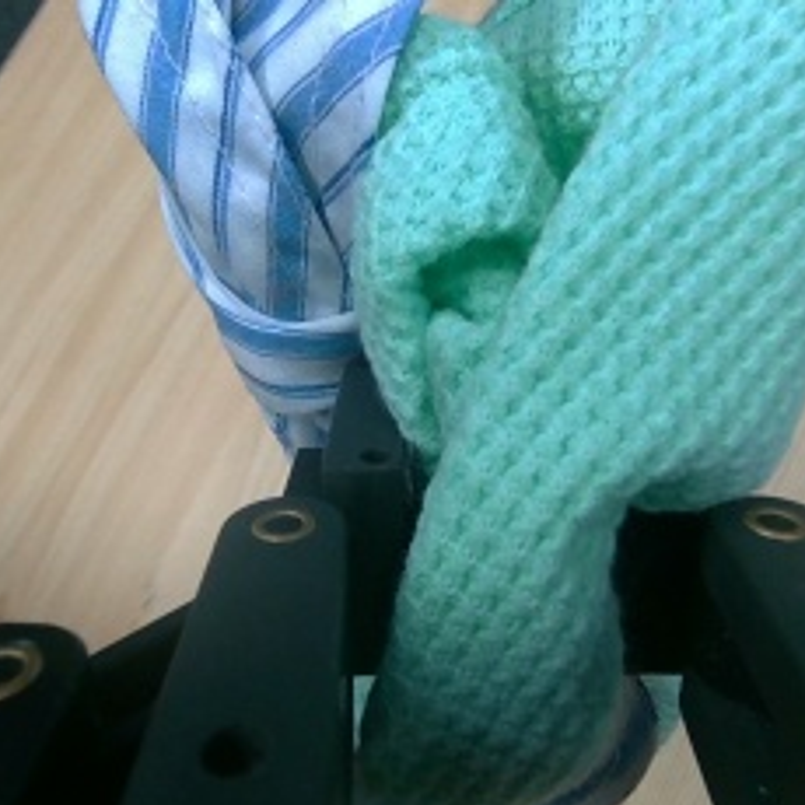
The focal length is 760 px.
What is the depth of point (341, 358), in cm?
10.5
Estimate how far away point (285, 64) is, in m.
0.085
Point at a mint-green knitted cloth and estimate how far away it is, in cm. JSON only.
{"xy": [659, 166], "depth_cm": 6.7}
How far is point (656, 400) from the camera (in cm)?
6.9
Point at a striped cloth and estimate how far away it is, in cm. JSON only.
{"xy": [246, 78], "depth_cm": 8.4}
